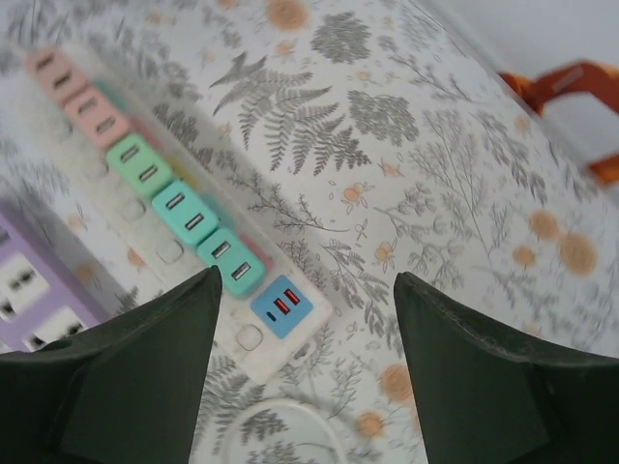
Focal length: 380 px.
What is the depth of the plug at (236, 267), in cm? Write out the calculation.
Physical size ≈ 4.3 cm
Edges: (207, 238), (256, 288)
Apparent size = √((256 - 207)² + (288 - 238)²) = 70 px
Distance = focal length × physical size / apparent size = 380 × 4.3 / 70 = 23.3 cm
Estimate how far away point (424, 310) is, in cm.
11.0
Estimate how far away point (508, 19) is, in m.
0.373
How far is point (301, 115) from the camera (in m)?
0.347
